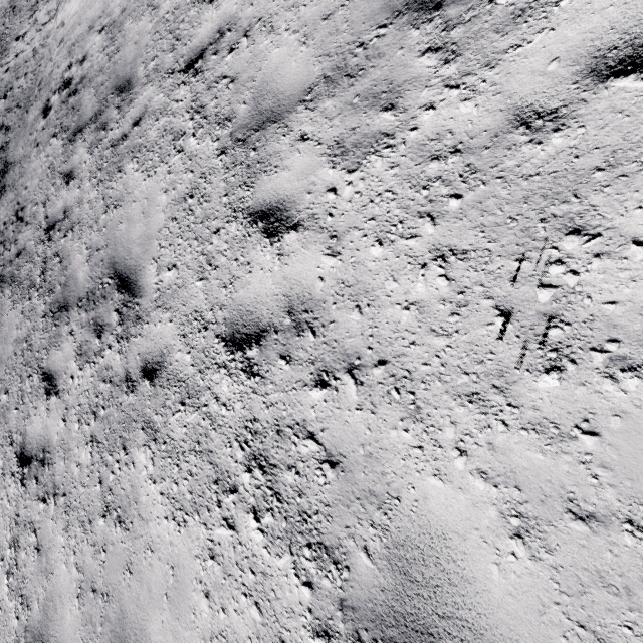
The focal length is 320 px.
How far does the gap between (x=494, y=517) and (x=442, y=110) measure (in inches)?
95.0

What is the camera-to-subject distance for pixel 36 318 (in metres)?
5.27

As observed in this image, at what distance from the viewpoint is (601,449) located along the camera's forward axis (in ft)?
4.59

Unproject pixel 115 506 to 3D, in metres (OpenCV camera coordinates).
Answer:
(-2.07, 1.86, 3.23)

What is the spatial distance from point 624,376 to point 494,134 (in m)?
1.46

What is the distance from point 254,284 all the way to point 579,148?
2268mm

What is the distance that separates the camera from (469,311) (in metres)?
1.79

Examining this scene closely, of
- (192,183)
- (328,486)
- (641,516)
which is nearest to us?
(641,516)

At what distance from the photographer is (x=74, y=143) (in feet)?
21.1

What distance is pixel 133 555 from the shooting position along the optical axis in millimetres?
2939

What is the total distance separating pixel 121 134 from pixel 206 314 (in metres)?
4.33

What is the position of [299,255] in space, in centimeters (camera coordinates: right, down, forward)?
(-17, -52, 255)

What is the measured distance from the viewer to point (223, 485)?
252 cm

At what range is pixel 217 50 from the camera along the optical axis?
4023mm

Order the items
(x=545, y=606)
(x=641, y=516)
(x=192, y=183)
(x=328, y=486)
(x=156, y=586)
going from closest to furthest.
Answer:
(x=641, y=516) → (x=545, y=606) → (x=328, y=486) → (x=156, y=586) → (x=192, y=183)

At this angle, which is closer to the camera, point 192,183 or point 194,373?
point 194,373

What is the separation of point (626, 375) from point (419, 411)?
0.93 meters

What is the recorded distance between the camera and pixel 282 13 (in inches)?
133

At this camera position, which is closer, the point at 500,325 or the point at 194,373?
the point at 500,325

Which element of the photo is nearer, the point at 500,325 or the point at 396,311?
the point at 500,325

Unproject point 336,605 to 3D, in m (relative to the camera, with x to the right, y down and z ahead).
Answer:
(0.09, 1.66, 1.88)

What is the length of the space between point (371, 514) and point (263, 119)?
3495mm

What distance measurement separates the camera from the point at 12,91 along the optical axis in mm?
13516
